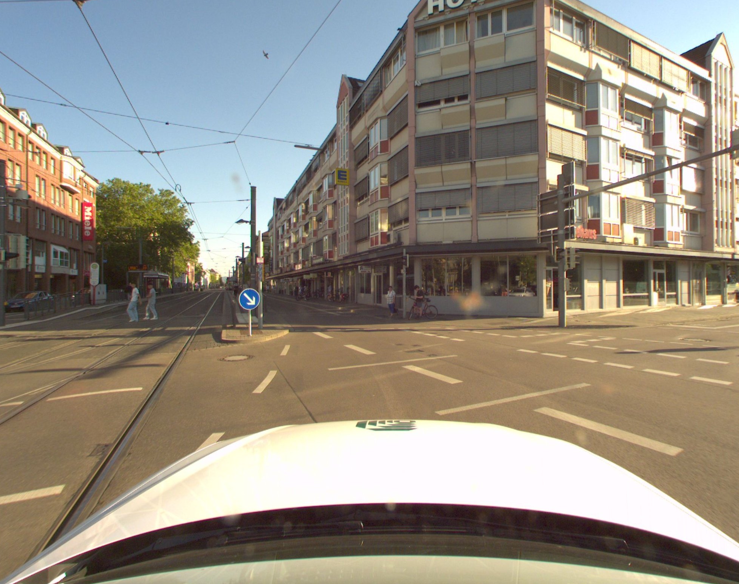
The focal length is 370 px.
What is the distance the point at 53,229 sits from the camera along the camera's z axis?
41.9 meters

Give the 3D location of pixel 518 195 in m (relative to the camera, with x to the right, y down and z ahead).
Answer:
(7.42, -4.72, 17.78)

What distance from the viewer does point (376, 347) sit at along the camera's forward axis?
30.1 ft

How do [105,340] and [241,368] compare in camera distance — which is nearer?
[241,368]

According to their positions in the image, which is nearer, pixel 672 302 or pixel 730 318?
pixel 730 318

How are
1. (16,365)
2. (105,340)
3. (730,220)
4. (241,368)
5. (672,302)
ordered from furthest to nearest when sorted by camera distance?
(730,220) → (672,302) → (105,340) → (16,365) → (241,368)

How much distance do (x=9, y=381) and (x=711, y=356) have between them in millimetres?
13223

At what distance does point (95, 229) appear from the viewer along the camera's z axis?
61674 mm

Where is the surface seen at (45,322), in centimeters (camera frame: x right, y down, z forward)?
(-1367, 126, 1595)

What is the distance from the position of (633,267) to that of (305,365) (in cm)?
3033

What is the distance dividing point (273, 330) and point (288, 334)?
53cm

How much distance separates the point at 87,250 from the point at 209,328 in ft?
170

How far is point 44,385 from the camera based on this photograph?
5936 mm

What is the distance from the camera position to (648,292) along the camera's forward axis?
73.3 ft

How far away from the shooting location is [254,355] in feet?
26.8

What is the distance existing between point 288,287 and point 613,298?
165ft

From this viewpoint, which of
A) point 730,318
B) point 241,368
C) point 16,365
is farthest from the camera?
point 730,318

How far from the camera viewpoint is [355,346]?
369 inches

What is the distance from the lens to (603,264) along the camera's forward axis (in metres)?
20.2

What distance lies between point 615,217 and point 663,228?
5.43 meters

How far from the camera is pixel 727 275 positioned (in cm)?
2671

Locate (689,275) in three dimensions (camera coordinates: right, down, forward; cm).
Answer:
(2204, -111, 2444)
